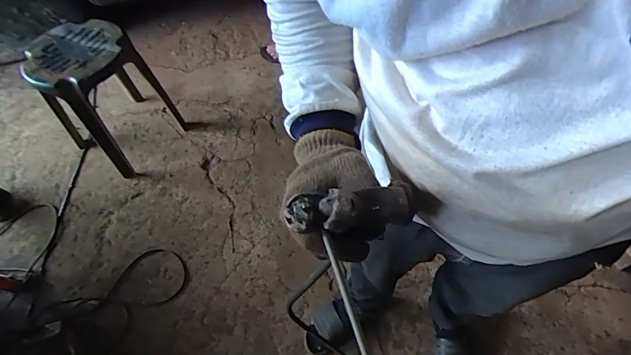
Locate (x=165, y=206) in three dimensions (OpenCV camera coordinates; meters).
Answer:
(-0.536, 0.104, 1.369)

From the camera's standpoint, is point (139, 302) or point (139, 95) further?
point (139, 95)

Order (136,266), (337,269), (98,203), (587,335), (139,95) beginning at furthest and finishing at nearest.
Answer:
1. (139,95)
2. (98,203)
3. (136,266)
4. (587,335)
5. (337,269)

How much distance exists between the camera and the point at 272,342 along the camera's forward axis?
1.112 meters

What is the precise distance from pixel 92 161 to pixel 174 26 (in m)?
0.842

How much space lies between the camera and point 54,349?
3.561ft

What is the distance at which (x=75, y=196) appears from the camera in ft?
4.528

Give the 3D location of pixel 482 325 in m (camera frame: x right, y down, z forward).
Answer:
(0.488, 0.433, 1.095)

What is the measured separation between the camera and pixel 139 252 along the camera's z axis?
1.276m

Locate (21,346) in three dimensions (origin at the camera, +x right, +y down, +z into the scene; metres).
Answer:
(-0.850, 0.490, 1.114)

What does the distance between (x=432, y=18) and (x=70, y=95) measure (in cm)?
117.4

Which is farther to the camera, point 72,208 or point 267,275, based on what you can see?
point 72,208

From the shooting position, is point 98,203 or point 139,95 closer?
point 98,203

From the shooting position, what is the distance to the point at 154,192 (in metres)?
1.417

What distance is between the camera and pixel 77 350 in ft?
3.475

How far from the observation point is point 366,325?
1104mm

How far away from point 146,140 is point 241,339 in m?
0.883

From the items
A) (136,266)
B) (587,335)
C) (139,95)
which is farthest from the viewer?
(139,95)

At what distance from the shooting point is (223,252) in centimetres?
127.4

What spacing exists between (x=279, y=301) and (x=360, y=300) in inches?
11.19

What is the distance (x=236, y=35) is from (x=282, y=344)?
1.450 meters

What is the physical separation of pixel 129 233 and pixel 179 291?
0.997ft

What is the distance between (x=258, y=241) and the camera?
1283 millimetres
